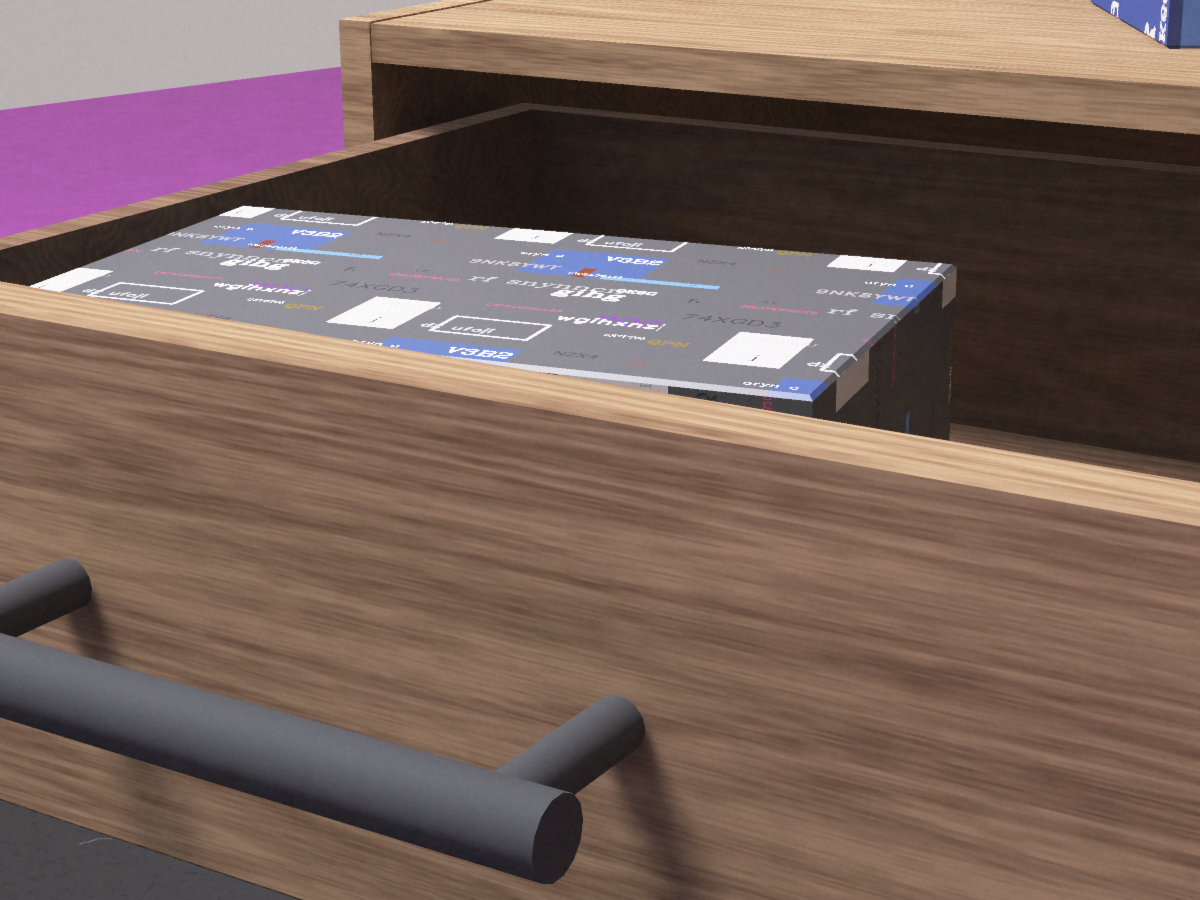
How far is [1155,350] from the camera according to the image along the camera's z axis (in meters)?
0.508

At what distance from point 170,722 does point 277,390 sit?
0.160 ft

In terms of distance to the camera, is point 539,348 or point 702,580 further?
point 539,348

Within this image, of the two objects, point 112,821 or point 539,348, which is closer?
point 112,821

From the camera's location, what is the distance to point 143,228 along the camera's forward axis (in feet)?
1.520

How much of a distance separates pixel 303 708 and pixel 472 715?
30 millimetres

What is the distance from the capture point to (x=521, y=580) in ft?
0.943

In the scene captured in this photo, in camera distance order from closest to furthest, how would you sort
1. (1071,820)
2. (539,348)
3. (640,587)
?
(1071,820)
(640,587)
(539,348)

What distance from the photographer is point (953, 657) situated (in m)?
0.256

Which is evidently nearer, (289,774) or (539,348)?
(289,774)

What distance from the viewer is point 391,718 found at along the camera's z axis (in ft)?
1.005

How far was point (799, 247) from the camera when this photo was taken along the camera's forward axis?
549 mm

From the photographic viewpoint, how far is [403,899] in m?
0.315

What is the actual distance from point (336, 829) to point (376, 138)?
0.268m

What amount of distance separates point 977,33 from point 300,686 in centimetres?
27.2

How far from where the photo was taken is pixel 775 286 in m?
0.412

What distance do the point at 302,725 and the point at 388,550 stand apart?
33 mm

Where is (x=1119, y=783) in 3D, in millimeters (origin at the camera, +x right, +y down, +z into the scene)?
(59, 38, 249)

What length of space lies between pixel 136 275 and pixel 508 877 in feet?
0.559

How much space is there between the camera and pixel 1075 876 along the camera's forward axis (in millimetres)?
256

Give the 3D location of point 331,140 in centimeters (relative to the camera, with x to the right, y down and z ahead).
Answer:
(-65.2, -75.2, 536.8)

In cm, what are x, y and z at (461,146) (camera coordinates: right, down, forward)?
(-3.5, -7.6, 55.7)

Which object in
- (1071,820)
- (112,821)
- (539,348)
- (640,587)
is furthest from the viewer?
(539,348)
